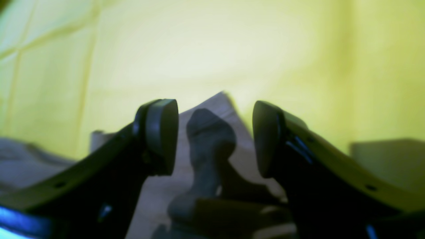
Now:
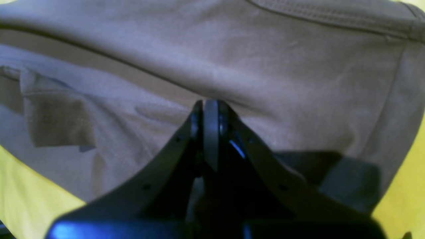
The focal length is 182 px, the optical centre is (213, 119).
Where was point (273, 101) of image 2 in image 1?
out of view
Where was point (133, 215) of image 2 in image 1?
on the gripper
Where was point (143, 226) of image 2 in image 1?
on the gripper
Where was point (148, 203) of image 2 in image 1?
on the gripper
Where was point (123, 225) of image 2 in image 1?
on the gripper
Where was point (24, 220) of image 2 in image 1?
out of view
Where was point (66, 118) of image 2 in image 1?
out of view
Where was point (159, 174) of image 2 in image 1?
on the gripper
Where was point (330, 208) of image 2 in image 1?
on the gripper
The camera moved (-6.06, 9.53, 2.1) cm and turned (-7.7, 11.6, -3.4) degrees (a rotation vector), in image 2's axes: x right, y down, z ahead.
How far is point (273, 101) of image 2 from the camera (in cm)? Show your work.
In image 1: out of view, so can't triangulate
Estimated depth ≈ 10.5 cm
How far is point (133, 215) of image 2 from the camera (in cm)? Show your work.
In image 1: it moves with the camera, so can't triangulate
Estimated depth ≈ 4.6 cm
